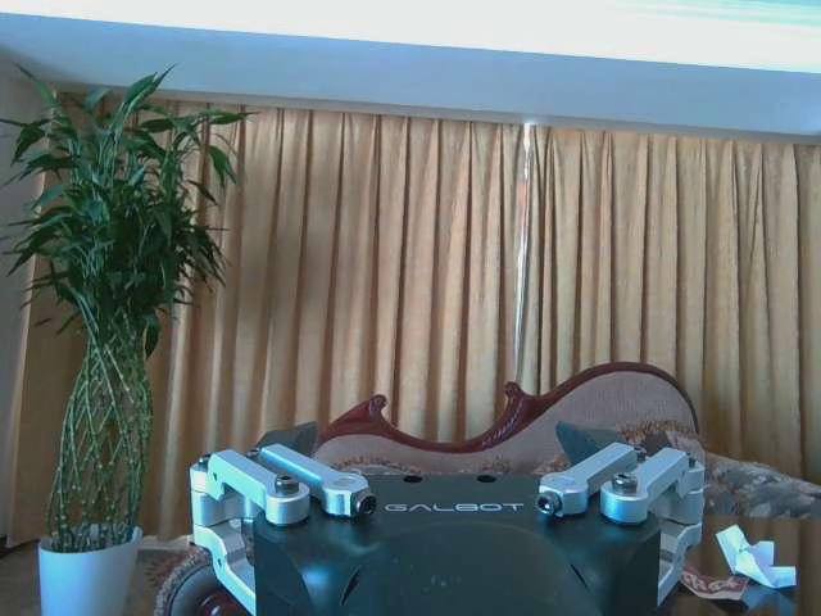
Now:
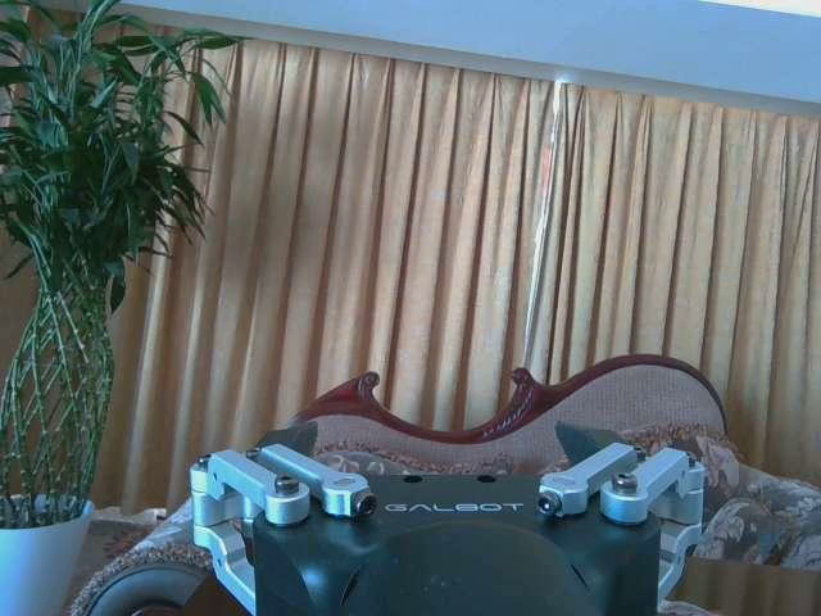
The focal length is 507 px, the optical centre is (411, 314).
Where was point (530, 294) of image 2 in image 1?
[516, 315]
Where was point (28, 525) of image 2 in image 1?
[89, 549]
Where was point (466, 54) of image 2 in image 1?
[444, 109]
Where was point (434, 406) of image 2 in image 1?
[437, 421]
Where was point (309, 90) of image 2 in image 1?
[306, 147]
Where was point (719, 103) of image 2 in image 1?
[671, 133]
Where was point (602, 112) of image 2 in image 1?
[568, 148]
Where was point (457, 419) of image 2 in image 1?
[459, 431]
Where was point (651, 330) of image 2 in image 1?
[628, 340]
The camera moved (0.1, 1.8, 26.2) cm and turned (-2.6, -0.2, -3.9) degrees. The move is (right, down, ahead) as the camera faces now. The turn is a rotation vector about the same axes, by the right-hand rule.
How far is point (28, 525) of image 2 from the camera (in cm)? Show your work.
Same point in image 1: (89, 549)
Lens distortion: small
Corrected for the turn = (89, 549) rotated by (2.6, 0.2, 3.9) degrees = (83, 499)
Parallax in x = 83 − 28 = 55 px
Pixels from centre = 83 − 411 = -328 px
Depth = (focal length × move right − pixels from centre × move ahead) ÷ parallax = (507 × 0.1 − (-328) × 26.2) ÷ 55 = (50.7 − (-8593.6)) ÷ 55 = 8644.3 ÷ 55 = 157.2 cm
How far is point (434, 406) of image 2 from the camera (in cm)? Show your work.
Same point in image 1: (437, 421)
Lens distortion: small
Corrected for the turn = (437, 421) rotated by (2.6, 0.2, 3.9) degrees = (432, 399)
Parallax in y = 399 − 406 = -7 px, too small to triangulate
Depth ≈ 242.0 cm
